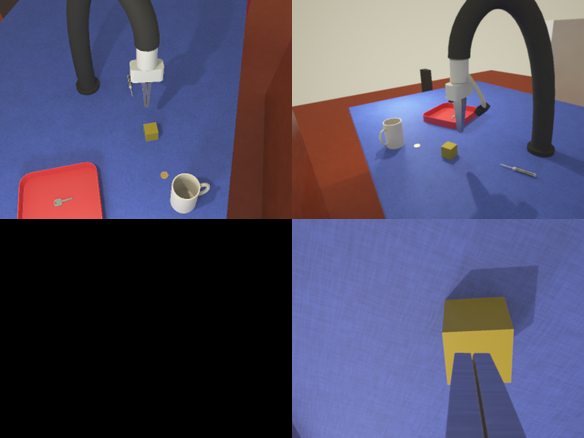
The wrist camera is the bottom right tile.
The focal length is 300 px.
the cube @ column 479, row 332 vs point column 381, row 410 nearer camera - the cube @ column 479, row 332
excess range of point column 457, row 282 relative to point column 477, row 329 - 3 cm
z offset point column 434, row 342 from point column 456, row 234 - 5 cm
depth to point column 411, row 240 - 19 cm
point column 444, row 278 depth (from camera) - 21 cm
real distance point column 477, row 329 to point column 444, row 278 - 5 cm
